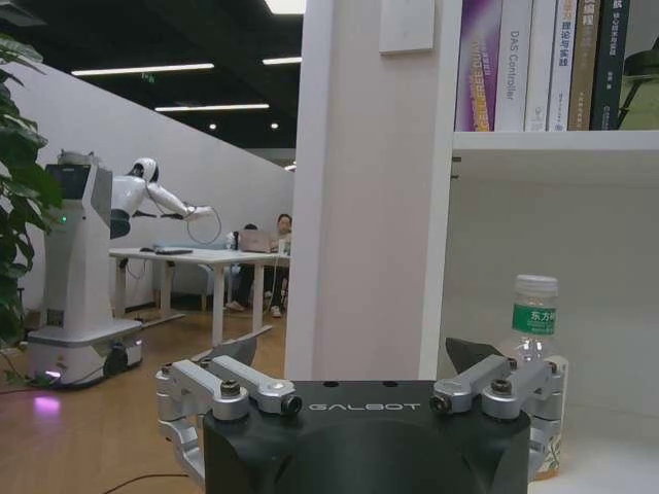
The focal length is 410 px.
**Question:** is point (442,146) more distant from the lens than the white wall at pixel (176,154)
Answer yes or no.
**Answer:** no

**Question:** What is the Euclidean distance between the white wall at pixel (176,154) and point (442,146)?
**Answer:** 4.78 meters

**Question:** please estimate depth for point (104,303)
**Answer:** 2.42 meters

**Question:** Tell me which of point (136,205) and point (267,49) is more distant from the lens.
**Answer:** point (267,49)

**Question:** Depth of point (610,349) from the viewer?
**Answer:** 0.58 meters

